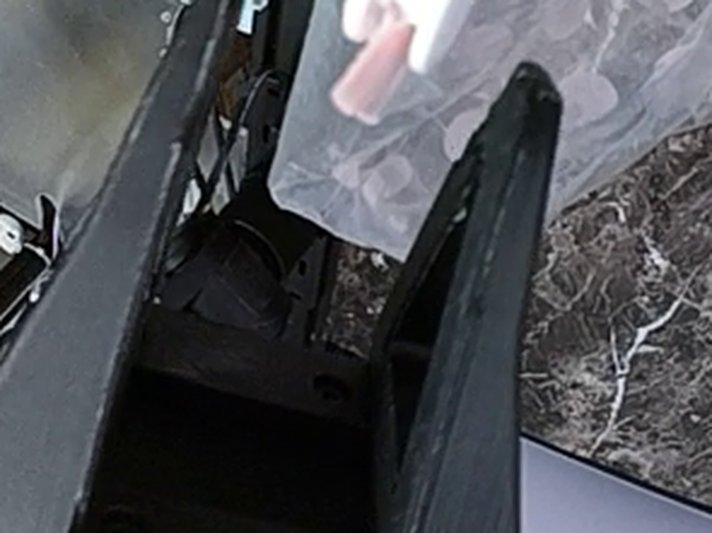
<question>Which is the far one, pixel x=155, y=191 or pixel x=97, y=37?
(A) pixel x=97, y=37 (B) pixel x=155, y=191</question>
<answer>(A)</answer>
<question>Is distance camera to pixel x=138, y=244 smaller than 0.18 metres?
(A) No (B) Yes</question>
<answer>(B)</answer>
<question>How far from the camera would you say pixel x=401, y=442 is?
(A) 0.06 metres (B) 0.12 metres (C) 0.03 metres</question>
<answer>(B)</answer>
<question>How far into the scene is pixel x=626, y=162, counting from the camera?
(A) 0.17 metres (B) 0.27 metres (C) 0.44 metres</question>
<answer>(C)</answer>
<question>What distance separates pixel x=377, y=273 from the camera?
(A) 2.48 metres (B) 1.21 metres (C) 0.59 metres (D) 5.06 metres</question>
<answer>(C)</answer>
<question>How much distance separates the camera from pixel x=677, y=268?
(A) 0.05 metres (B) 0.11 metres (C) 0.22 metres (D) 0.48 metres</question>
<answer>(D)</answer>
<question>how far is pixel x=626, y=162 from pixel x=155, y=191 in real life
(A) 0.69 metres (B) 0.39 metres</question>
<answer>(B)</answer>
